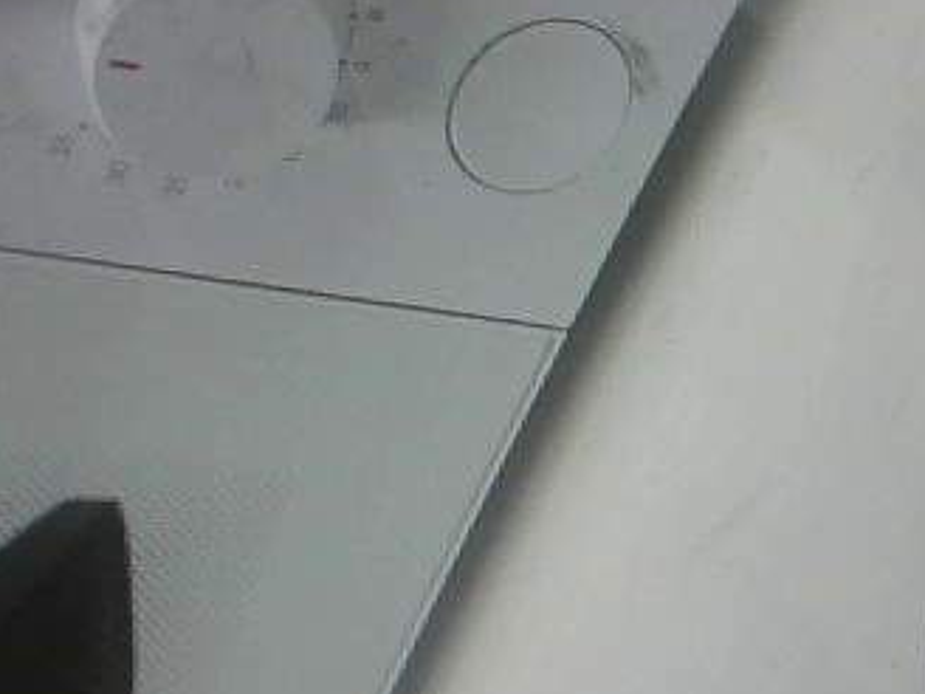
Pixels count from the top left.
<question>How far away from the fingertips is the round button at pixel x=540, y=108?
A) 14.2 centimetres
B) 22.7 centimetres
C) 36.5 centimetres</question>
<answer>A) 14.2 centimetres</answer>
